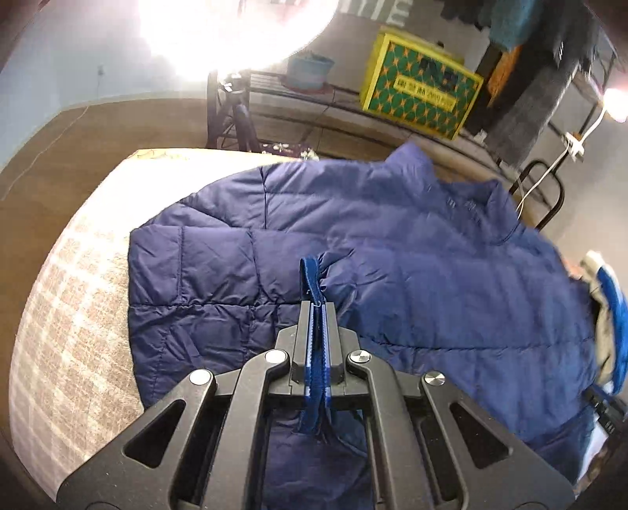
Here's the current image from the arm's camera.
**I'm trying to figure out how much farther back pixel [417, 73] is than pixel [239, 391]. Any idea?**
Around 0.460 metres, I think.

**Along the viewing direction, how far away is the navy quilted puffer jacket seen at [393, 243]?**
Its depth is about 0.202 metres.

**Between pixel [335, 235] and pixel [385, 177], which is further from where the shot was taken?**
That would be pixel [385, 177].

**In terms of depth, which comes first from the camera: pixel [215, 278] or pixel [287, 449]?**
Pixel [287, 449].

